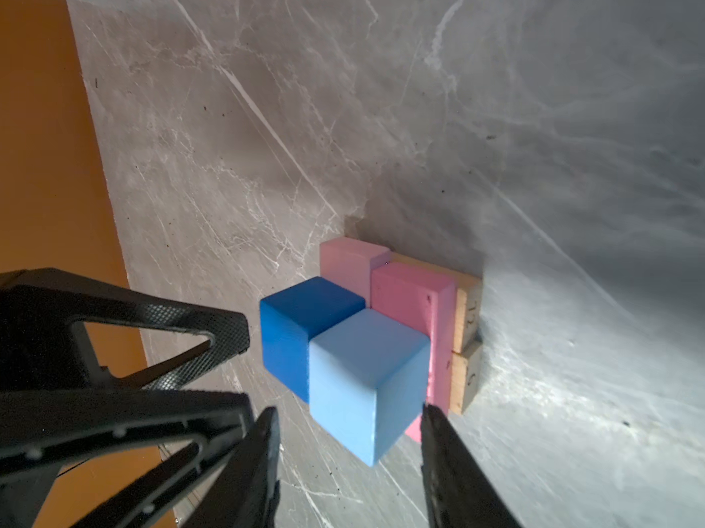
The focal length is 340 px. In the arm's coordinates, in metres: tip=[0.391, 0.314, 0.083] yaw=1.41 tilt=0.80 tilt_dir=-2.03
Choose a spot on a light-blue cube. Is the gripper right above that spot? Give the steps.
Light-blue cube: pixel (369, 355)
Going straight down, the gripper lands at: (364, 410)
Error right in the picture ≈ -0.006 m
Error up in the picture ≈ 0.011 m
Picture right, in the arm's axes = (cos(yaw), sin(yaw)) = (cos(1.41), sin(1.41)) = (0.160, 0.987)
Picture up, in the arm's axes = (-sin(yaw), cos(yaw)) = (-0.987, 0.160)
Move = error right × picture right + error up × picture up = -0.006 × (0.160, 0.987) + 0.011 × (-0.987, 0.160) = (-0.012, -0.004) m
Goal = tip + move = (0.391, 0.314) + (-0.012, -0.004) = (0.379, 0.310) m
Distance to move = √((-0.012)² + (-0.004)²) = 0.013 m
Lined up (within 0.02 m)? 0.013 < 0.02, so yes
